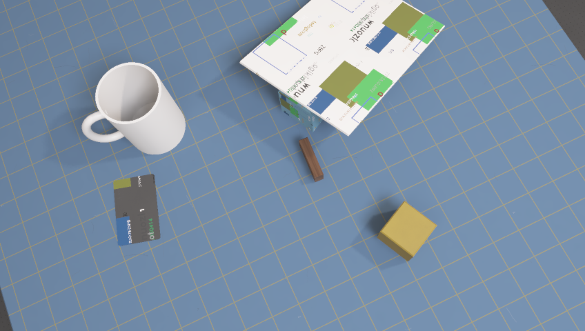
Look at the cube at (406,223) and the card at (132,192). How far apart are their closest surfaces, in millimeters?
About 268 millimeters

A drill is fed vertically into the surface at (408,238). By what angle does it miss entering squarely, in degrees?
About 0 deg

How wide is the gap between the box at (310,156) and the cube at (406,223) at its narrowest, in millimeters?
About 97 millimeters

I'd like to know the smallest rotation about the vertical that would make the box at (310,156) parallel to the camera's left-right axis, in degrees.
About 68 deg

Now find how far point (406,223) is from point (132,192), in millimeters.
About 346 millimeters

